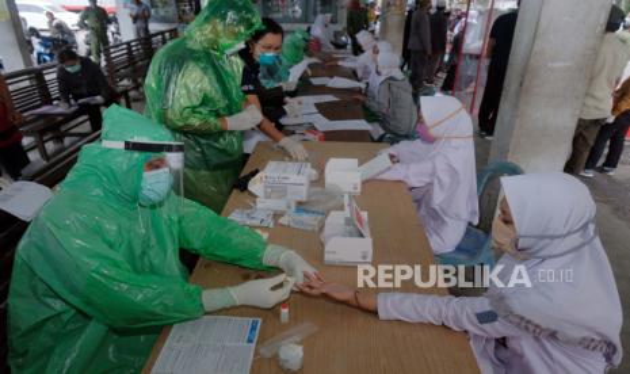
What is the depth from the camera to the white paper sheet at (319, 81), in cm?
455.1
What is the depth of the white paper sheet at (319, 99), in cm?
353.8
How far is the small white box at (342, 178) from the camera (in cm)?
180.4
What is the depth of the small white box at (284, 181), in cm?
161.8
